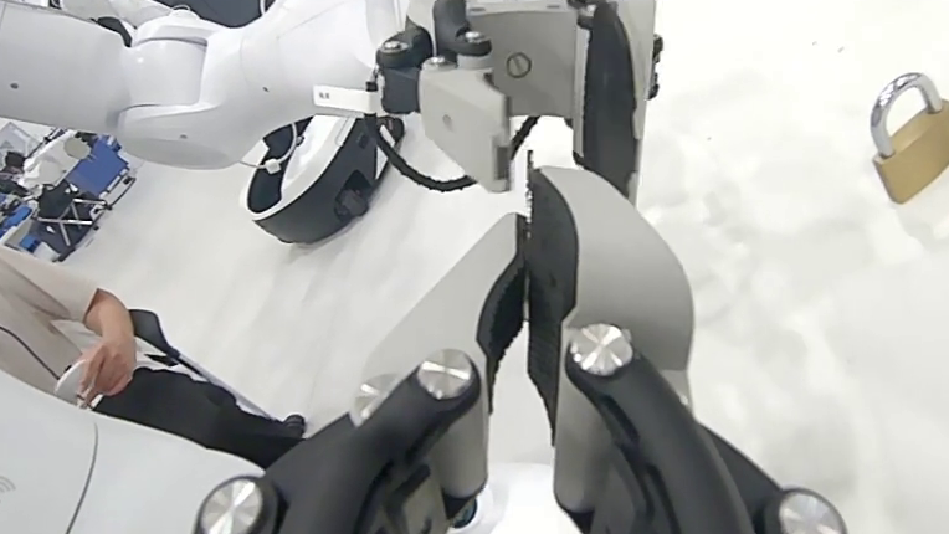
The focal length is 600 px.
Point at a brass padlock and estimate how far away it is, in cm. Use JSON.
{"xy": [928, 142], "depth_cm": 27.7}
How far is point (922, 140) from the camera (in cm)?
27.6
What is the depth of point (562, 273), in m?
0.102
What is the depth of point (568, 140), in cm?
53.0
